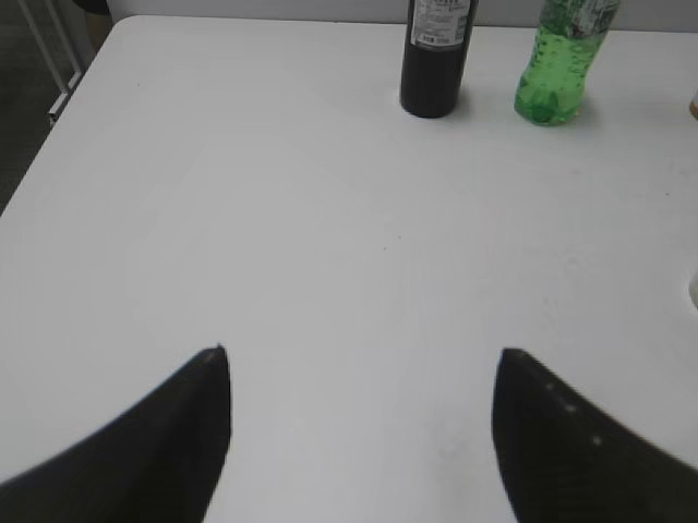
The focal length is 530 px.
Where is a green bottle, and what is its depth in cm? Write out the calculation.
Location: (573, 29)
Endpoints: (534, 47), (589, 65)
Size in the image = sqrt((589 - 534)^2 + (65 - 47)^2) = 58 px
True size ≈ 5.1 cm
Depth = focal length * true size / size in the image = 530 * 5.1 / 58 = 46.6 cm
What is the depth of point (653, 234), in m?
0.447
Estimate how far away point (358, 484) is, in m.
0.315
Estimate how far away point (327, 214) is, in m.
0.449
